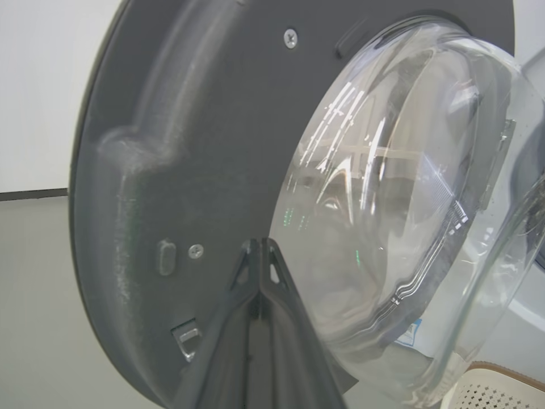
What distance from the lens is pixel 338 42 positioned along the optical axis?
0.116 m

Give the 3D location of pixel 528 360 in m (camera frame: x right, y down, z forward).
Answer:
(0.409, 0.249, 0.439)

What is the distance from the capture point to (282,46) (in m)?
0.105

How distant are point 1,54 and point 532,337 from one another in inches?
48.59

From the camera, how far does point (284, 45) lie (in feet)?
0.343

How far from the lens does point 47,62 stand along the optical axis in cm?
68.7

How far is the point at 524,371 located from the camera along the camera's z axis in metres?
0.447

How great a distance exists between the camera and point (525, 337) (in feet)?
1.409

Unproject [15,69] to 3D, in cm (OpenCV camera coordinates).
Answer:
(-64.7, -34.1, 66.0)

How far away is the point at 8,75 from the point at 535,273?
115.8 centimetres

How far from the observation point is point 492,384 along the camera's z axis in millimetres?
457

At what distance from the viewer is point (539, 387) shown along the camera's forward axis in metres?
0.424

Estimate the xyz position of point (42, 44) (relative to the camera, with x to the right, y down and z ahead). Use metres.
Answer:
(-0.580, -0.405, 0.665)

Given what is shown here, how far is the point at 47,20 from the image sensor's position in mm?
658
